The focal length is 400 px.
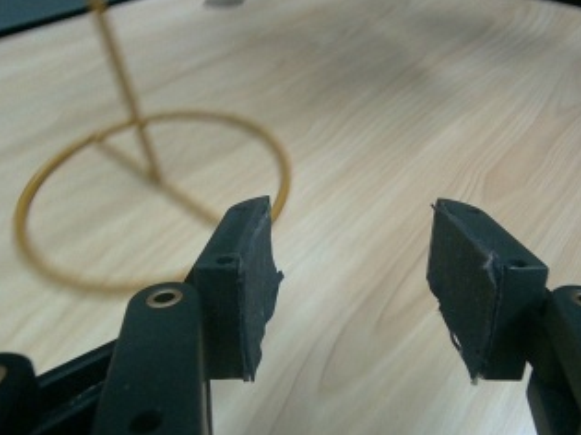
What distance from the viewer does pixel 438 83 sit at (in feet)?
1.09

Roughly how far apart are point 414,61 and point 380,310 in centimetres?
26.8

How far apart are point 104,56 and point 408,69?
0.951 ft

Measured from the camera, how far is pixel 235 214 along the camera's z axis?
98mm

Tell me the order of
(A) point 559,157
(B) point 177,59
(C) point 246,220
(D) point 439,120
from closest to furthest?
(C) point 246,220 < (A) point 559,157 < (D) point 439,120 < (B) point 177,59

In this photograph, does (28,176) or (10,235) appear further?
(28,176)

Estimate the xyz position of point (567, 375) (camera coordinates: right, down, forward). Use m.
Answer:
(0.042, 0.024, 0.058)

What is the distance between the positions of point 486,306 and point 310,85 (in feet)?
0.97

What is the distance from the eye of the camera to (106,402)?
0.05 meters

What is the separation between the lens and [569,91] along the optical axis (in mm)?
315

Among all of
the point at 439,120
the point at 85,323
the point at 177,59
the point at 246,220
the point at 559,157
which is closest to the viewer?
the point at 246,220

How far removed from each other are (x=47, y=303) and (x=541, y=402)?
0.693 feet

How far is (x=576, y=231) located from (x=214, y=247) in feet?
0.71

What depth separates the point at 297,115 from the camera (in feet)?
1.01

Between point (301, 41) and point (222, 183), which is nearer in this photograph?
point (222, 183)

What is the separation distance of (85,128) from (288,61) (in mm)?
182

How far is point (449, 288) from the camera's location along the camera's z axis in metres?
0.09

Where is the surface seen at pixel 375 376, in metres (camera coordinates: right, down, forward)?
(0.036, 0.067, 0.165)

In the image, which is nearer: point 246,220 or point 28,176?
point 246,220

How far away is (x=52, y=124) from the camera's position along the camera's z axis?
1.039 feet

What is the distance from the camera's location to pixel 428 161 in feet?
0.86

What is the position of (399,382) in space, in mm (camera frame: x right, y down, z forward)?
(45, 68, 162)

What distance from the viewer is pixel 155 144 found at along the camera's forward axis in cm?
29.1
